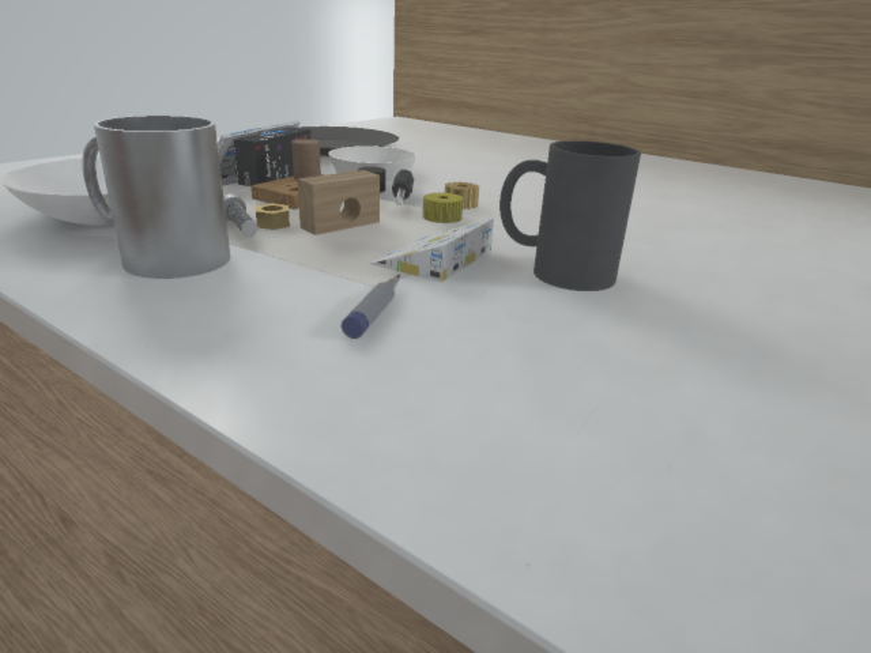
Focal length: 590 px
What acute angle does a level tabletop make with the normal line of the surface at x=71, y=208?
39 degrees
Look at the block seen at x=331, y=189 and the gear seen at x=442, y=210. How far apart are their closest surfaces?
5.1 centimeters
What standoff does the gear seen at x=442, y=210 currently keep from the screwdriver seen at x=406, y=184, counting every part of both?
2.4 centimeters
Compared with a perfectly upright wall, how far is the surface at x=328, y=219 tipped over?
0 degrees
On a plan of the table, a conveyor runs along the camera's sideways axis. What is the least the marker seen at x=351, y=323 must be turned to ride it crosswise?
14 degrees
